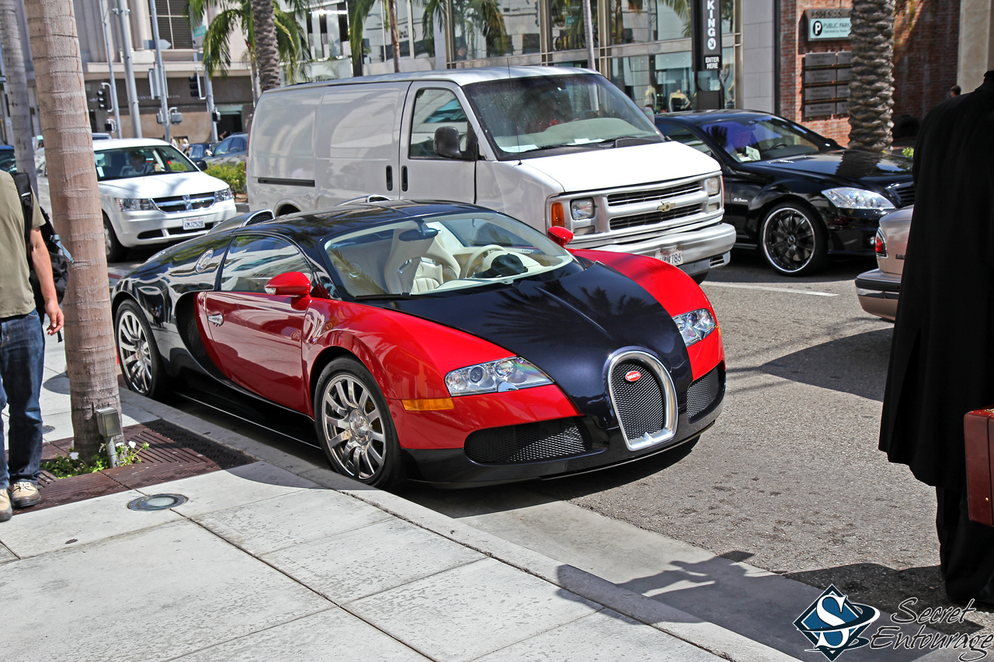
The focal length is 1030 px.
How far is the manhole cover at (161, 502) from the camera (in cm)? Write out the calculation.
Opposite edges: (126, 505), (187, 498)
Actual size ≈ 28.4 cm
Size in the image = √((187 − 126)² + (505 − 498)²) = 61 px
Depth = focal length × actual size ÷ size in the image = 1030 × 28.4 ÷ 61 = 479.5 cm
